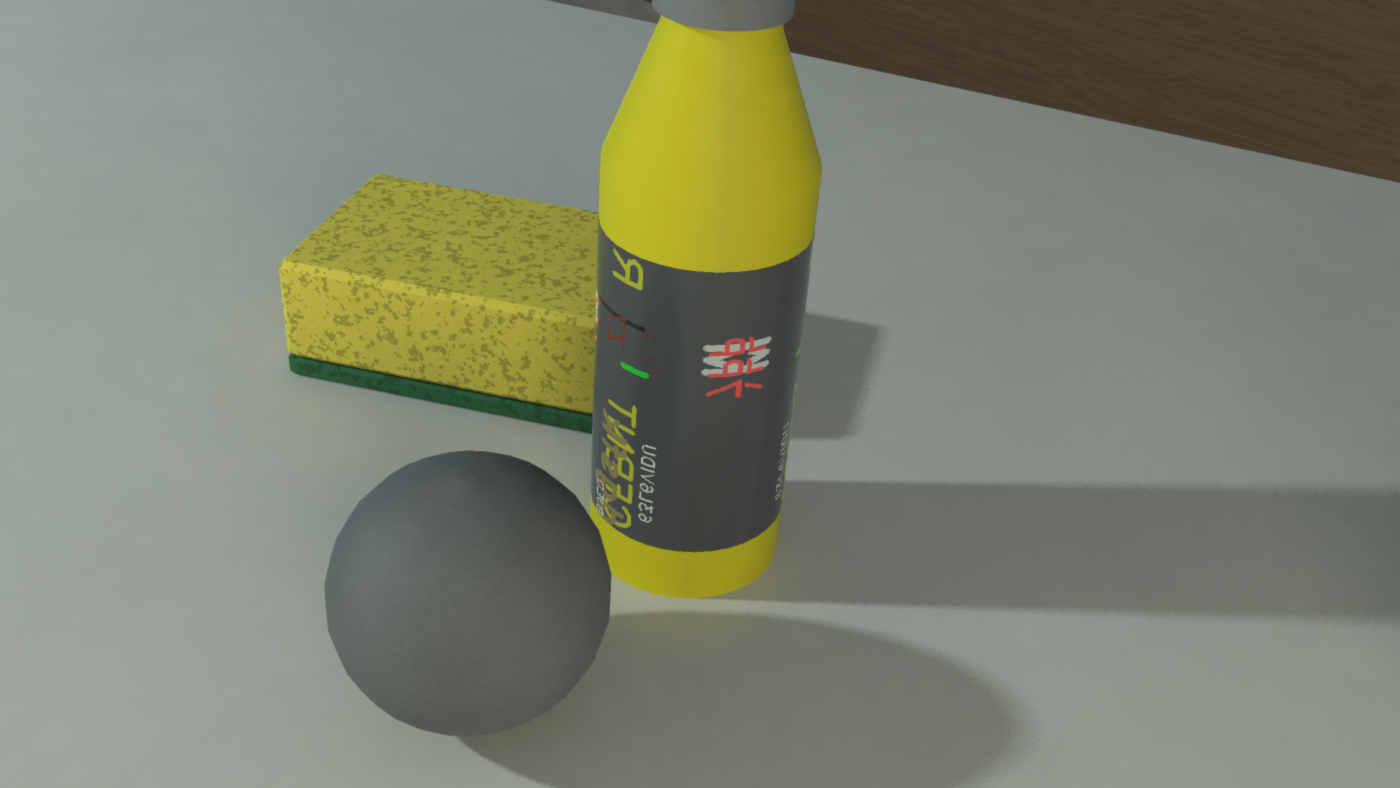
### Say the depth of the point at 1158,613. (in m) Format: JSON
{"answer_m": 0.370}

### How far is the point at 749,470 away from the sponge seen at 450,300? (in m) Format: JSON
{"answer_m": 0.111}

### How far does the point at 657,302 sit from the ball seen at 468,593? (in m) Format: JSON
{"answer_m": 0.077}

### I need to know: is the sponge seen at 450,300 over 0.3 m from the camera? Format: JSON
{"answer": true}

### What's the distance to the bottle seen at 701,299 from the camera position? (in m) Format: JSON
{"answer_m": 0.315}

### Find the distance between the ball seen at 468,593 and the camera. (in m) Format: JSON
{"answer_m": 0.284}

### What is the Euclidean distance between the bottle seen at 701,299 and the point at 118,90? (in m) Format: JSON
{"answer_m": 0.390}

